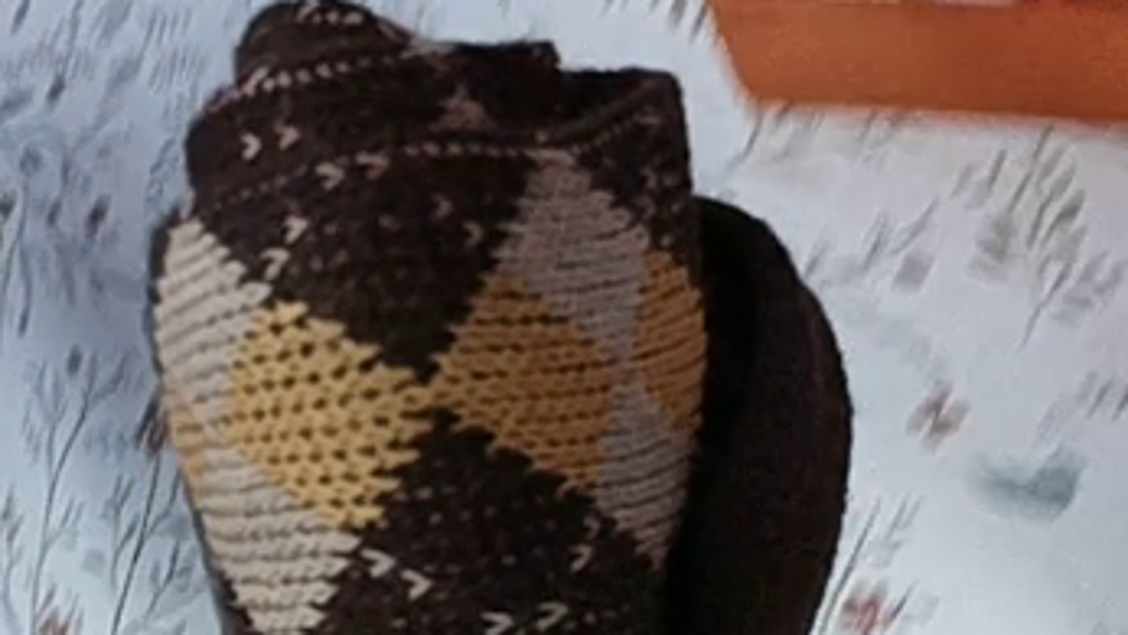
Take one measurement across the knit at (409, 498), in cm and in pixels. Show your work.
Actual size ≈ 3.8 cm
Edge pixels: (179, 458), (673, 544)
Size in pixels = √((673 - 179)² + (544 - 458)²) = 501 px
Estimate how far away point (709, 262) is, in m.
0.092
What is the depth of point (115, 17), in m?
0.464
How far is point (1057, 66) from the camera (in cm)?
24.2
